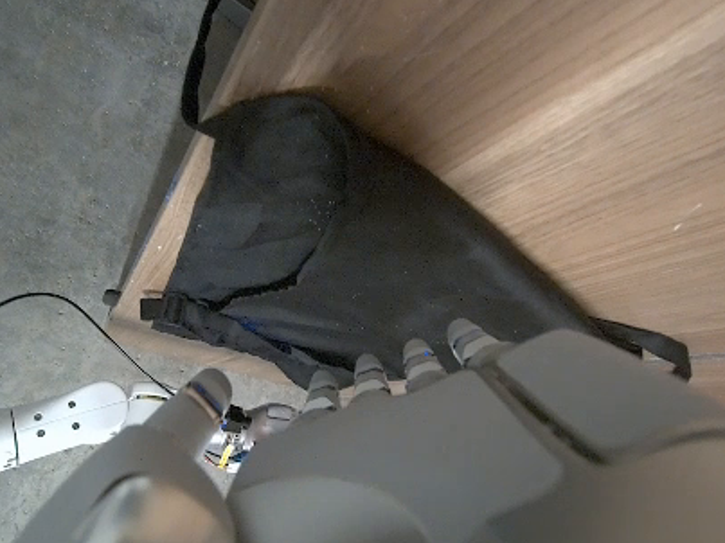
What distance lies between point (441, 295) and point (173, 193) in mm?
202

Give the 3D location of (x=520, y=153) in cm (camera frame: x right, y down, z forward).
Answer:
(6.8, -4.7, 19.4)

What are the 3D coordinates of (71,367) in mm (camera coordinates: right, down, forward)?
(-549, 166, 672)

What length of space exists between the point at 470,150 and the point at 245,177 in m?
0.111

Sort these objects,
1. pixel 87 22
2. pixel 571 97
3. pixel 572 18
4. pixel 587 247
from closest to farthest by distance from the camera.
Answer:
1. pixel 572 18
2. pixel 571 97
3. pixel 587 247
4. pixel 87 22

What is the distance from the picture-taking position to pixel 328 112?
172 millimetres

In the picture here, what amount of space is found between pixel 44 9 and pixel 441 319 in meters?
1.010

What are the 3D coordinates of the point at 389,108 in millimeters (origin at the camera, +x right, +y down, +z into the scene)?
(10, -62, 175)

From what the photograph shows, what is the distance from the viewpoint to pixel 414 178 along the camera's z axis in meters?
0.206

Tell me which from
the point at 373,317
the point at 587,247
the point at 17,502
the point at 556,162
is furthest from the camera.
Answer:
the point at 17,502

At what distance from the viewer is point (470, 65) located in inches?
6.16

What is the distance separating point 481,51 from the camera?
151mm

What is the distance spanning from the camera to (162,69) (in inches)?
36.13

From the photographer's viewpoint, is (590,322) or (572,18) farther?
(590,322)

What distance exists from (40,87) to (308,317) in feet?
2.590

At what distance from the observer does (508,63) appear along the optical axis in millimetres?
155

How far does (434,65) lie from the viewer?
15.7 cm

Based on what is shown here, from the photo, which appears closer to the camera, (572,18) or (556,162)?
(572,18)

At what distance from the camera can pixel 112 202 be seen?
78.3 cm

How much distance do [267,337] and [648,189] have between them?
0.395 metres

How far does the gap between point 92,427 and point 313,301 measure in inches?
12.63

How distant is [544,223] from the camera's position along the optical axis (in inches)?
9.55

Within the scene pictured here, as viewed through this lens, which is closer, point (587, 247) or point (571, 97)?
point (571, 97)
